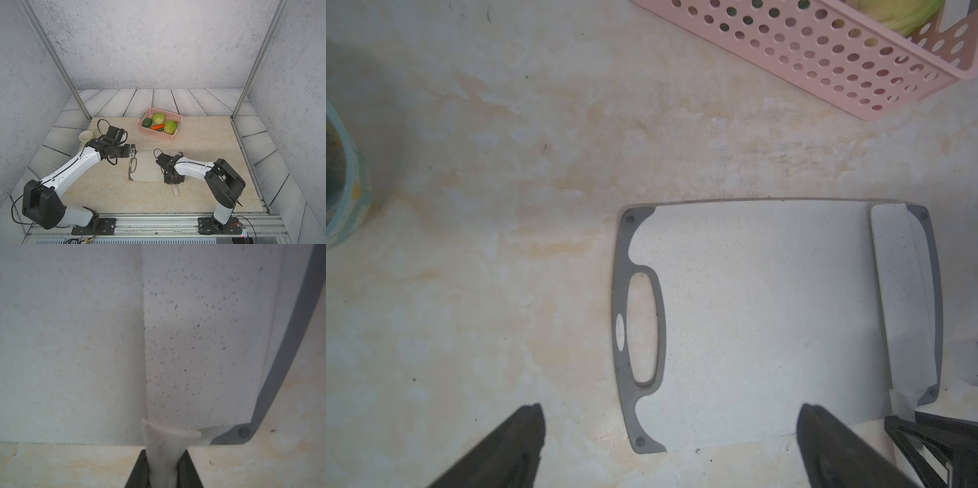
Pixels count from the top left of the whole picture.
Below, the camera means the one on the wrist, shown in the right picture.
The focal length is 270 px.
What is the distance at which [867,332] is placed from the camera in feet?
0.879

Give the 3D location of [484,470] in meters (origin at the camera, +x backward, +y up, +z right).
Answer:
(-0.064, -0.050, -0.039)

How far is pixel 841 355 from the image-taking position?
262mm

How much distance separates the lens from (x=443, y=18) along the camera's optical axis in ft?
0.721

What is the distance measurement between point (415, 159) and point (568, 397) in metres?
0.208

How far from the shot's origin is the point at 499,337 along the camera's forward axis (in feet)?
0.703

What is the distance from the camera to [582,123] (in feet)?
0.764

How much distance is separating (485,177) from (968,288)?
0.498 meters

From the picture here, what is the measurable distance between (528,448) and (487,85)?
0.243m

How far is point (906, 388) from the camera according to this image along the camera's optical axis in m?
0.273

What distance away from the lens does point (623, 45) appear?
0.242 meters

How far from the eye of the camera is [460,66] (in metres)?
0.220

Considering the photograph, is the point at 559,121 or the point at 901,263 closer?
the point at 559,121

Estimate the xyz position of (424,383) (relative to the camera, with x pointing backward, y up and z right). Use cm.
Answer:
(-20.4, -9.7, -16.9)

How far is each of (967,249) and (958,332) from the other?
0.089 meters

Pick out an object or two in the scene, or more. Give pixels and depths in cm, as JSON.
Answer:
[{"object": "pale grey-white plastic cutting board", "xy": [748, 317], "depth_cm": 24.7}]
